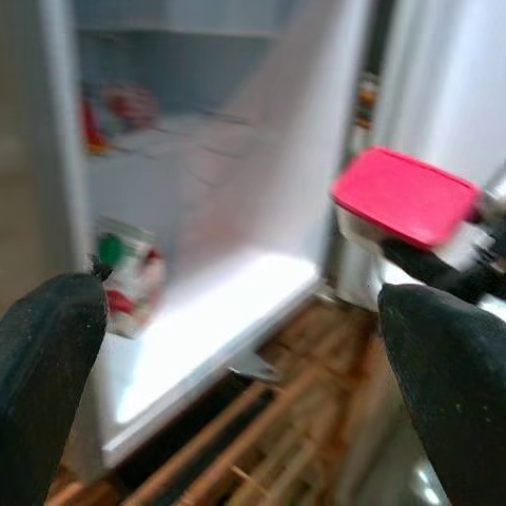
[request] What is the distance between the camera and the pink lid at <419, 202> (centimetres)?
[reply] 27.6 centimetres
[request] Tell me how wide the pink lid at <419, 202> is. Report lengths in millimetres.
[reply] 87 millimetres
